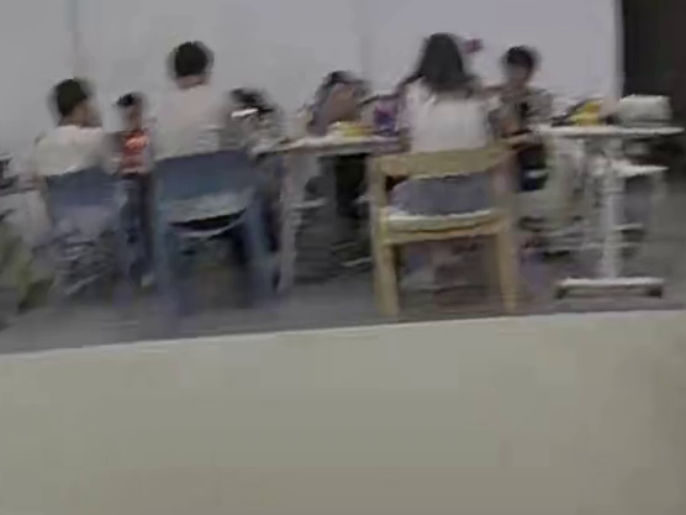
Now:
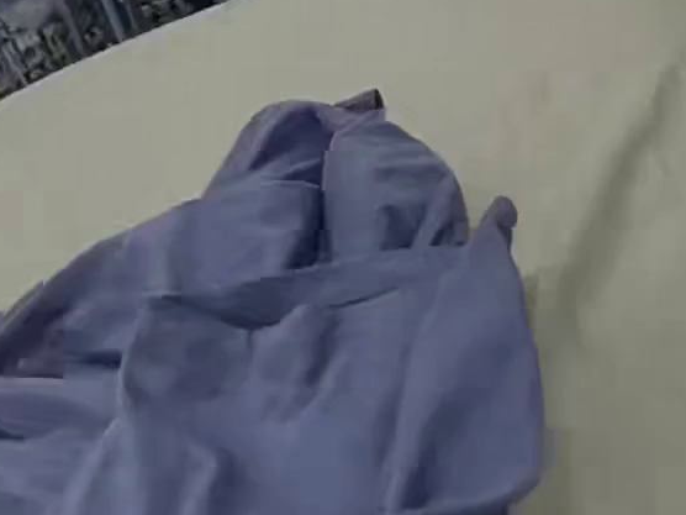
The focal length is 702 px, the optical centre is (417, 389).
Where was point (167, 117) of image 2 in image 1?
[231, 475]
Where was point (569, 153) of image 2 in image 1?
out of view
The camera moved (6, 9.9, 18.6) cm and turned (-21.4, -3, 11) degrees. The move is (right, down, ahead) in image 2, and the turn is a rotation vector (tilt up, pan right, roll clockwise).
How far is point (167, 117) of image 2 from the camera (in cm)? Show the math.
Same point in image 1: (231, 475)
Lens distortion: too large to triangulate
Depth ~ 63.1 cm
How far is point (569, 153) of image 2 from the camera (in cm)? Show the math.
Same point in image 1: out of view, so can't triangulate
Depth ~ 37.0 cm
